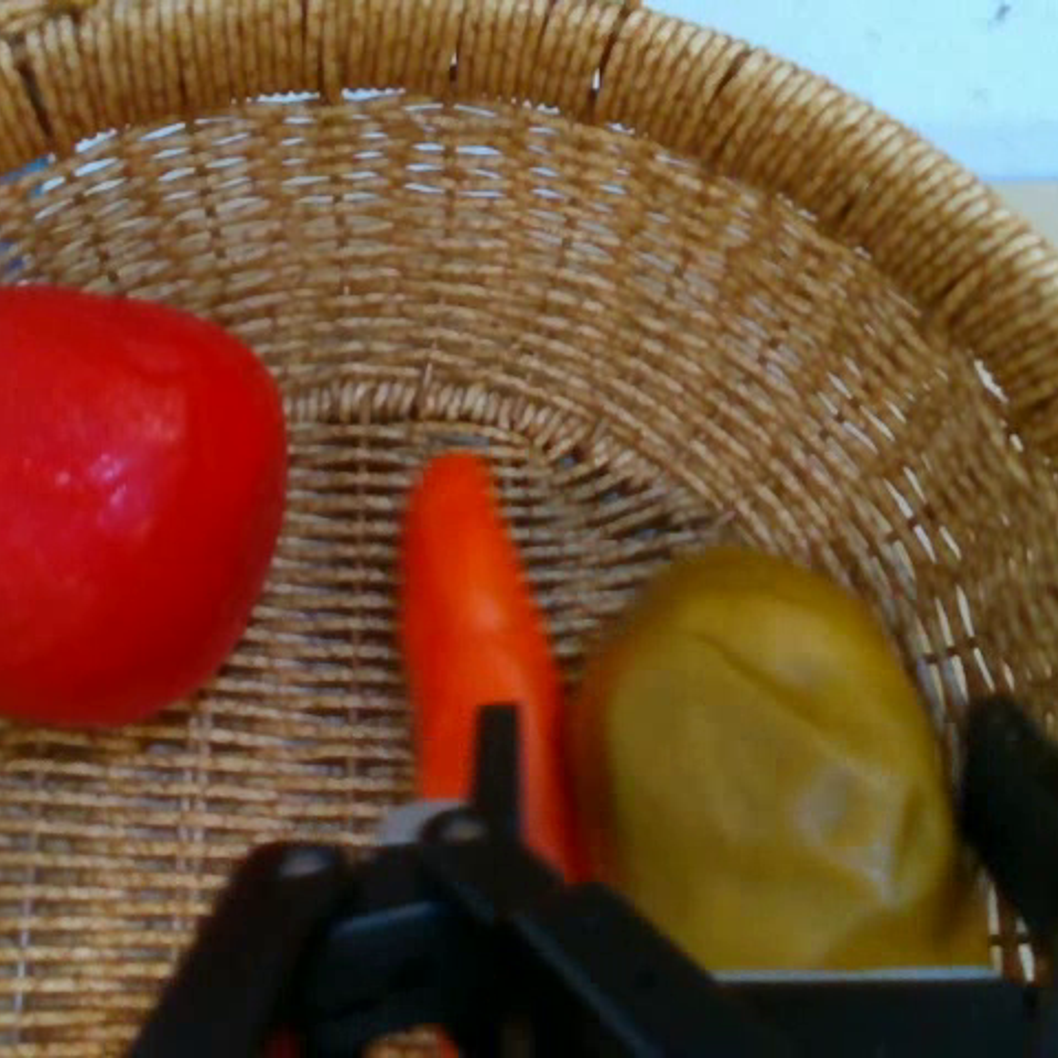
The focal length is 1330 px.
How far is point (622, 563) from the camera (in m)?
0.265
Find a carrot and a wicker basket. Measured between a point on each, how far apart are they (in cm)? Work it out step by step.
Carrot: at (468, 618), depth ≈ 23.6 cm
Wicker basket: at (1026, 331), depth ≈ 20.7 cm
Difference in the image plane ≈ 9.8 cm
Depth difference = 23.6 − 20.7 = 2.9 cm
Straight-line distance = √(difference in the image plane² + depth difference²) = √(9.8² + 2.9²) = 10.2 cm
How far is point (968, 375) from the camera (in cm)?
22.1
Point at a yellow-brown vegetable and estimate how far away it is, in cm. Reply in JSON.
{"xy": [759, 750], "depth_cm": 18.2}
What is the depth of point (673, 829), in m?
0.185
